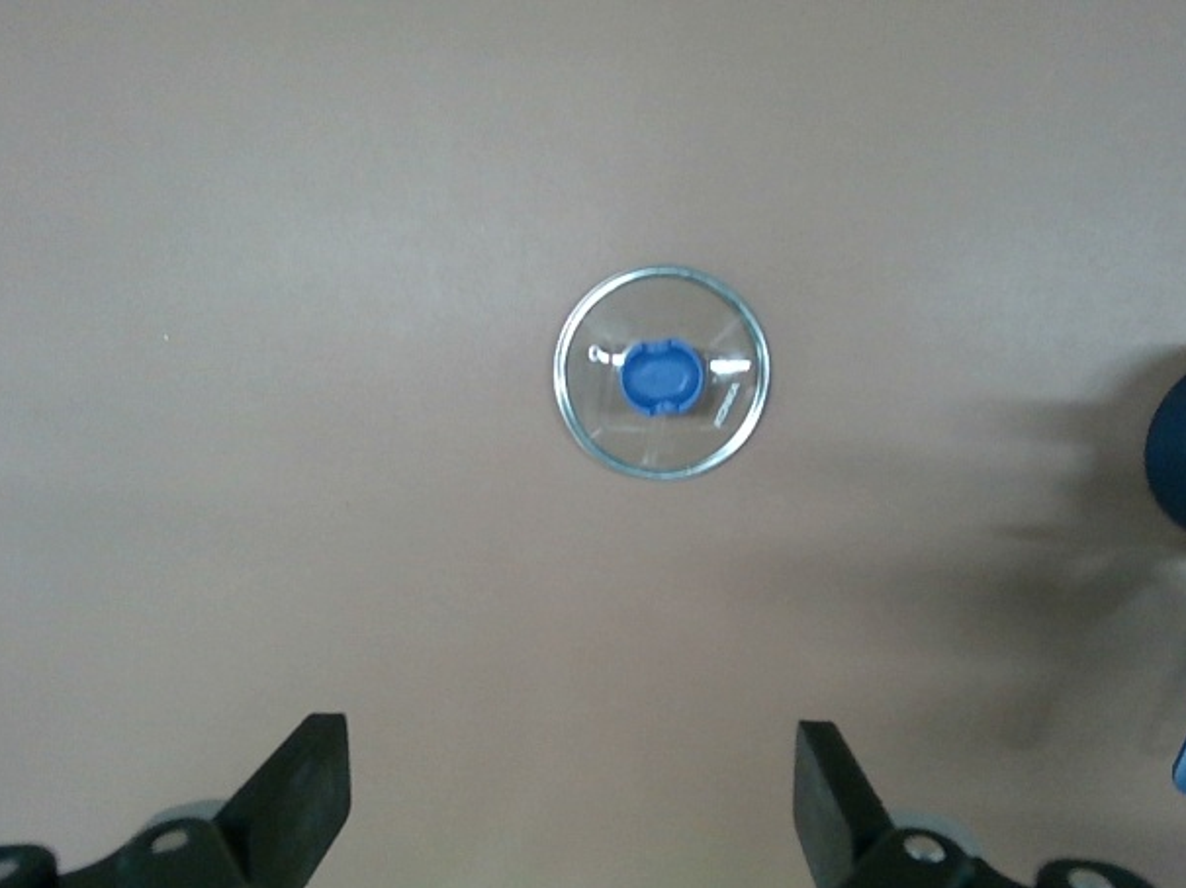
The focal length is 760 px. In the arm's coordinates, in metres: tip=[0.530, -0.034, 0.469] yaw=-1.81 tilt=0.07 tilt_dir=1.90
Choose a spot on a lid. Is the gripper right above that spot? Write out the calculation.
Lid: pixel (660, 360)
Spot straight below the gripper: (643, 480)
Gap right in the picture ~ 0.017 m
Gap up in the picture ~ 0.097 m
Picture right, in the arm's axes = (cos(yaw), sin(yaw)) = (cos(-1.81), sin(-1.81)) = (-0.237, -0.972)
Picture up, in the arm's axes = (-sin(yaw), cos(yaw)) = (0.972, -0.237)
Move = gap right * picture right + gap up * picture up = 0.017 * (-0.237, -0.972) + 0.097 * (0.972, -0.237) = (0.090, -0.040) m
Target = tip + move = (0.530, -0.034) + (0.090, -0.040) = (0.620, -0.074) m
Length of the move = sqrt(0.090**2 + (-0.040)**2) = 0.098 m
Lined up (within 0.02 m)? 0.098 >= 0.02, so no
